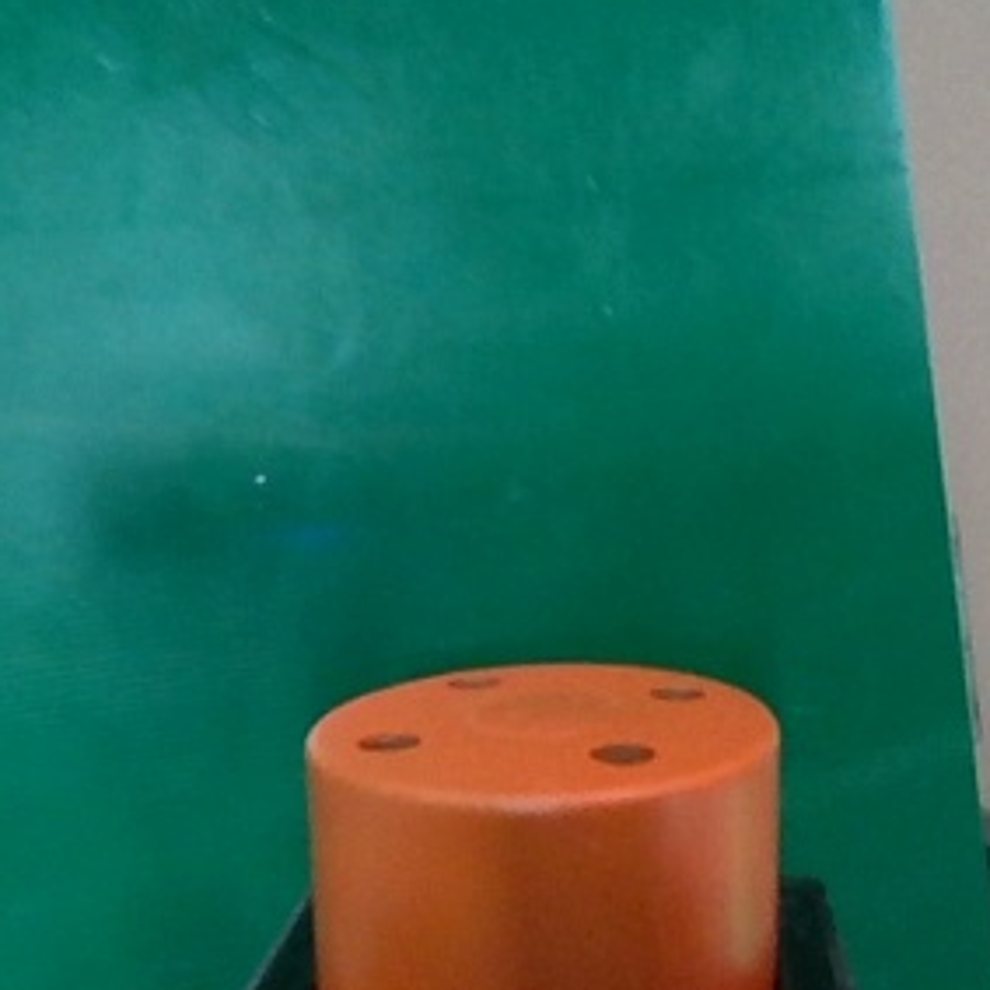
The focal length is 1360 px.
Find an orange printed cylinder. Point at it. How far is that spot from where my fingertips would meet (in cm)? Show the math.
Where the fingertips would meet: pixel (566, 954), depth ≈ 16.4 cm
Orange printed cylinder: pixel (540, 939), depth ≈ 11.0 cm
Ahead = object depth - fingertip depth = 11.0 - 16.4 = -5.4 cm
Right of the fingertips ≈ 0.1 cm
Down from the fingertips ≈ -2.2 cm
Straight-line distance = √(ahead² + right² + down²) = √((-5.4)² + 0.1² + (-2.2)²) = 5.8 cm
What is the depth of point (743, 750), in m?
0.124
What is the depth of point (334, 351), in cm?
17.1
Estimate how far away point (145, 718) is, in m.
0.167
